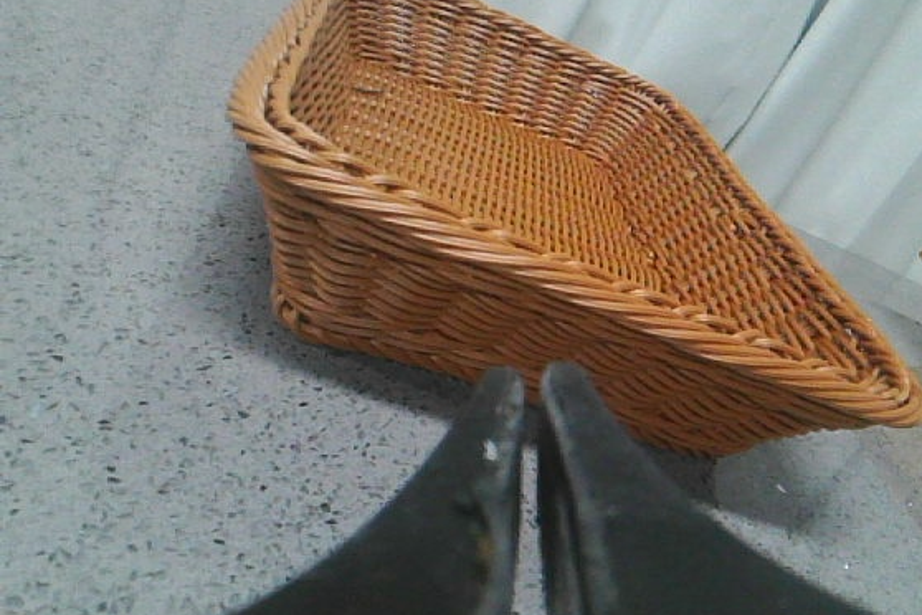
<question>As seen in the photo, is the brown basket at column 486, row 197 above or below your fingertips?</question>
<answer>The brown basket at column 486, row 197 appears above the fingertips in the photo.</answer>
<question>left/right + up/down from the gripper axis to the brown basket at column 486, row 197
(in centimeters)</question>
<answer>Go 1.6 cm left and 4.9 cm down.</answer>
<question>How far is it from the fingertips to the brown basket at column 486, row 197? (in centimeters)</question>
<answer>That's about 27.6 cm.</answer>
